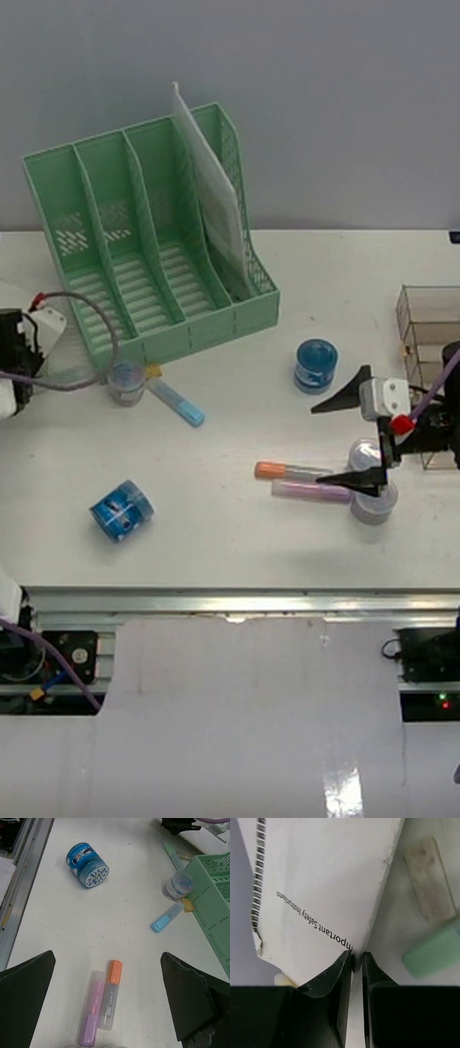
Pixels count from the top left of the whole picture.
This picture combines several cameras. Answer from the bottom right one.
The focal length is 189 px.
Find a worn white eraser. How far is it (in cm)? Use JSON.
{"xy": [430, 885], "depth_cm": 12.3}
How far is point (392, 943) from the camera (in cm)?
16.1
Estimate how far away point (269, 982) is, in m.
0.295
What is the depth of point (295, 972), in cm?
25.0
